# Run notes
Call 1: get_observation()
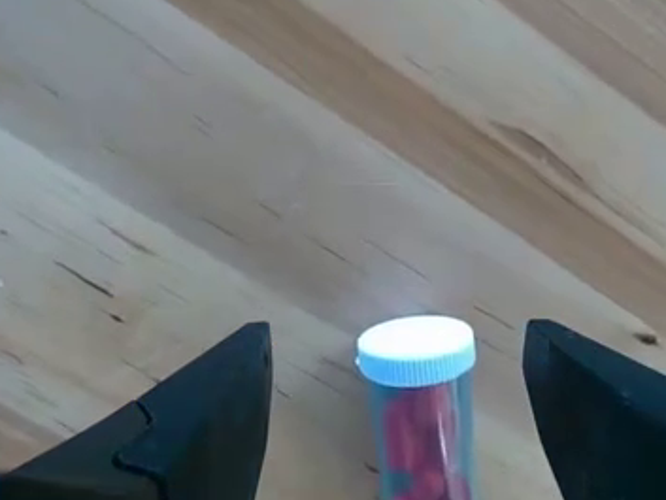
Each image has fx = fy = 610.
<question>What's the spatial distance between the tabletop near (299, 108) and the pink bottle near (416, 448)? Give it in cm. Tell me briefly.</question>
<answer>8.0 cm</answer>
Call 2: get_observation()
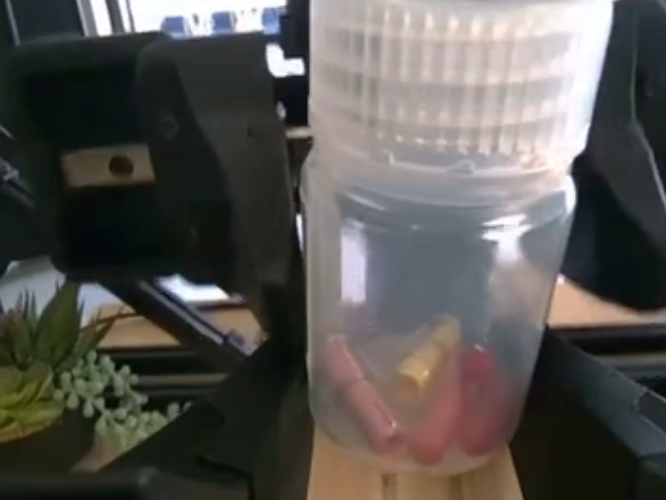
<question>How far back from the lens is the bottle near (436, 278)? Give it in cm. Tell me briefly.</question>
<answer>Depth: 7.8 cm.</answer>
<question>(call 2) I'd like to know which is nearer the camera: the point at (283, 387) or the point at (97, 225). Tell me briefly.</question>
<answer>The point at (283, 387) is in front.</answer>
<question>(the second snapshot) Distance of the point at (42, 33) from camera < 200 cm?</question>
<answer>no</answer>
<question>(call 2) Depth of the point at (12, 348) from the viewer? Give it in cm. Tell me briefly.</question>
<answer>Approximately 43.1 cm.</answer>
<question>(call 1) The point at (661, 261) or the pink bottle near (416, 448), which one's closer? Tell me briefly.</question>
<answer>The pink bottle near (416, 448) sits closer.</answer>
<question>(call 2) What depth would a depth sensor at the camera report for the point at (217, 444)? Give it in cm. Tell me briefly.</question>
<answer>It's roughly 6.4 cm from the lens.</answer>
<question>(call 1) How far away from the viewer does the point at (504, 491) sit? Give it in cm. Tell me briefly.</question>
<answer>It's about 16.5 cm away.</answer>
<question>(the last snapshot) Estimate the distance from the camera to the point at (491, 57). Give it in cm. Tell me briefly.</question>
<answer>Roughly 6.5 cm.</answer>
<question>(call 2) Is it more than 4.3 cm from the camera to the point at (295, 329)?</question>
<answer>yes</answer>
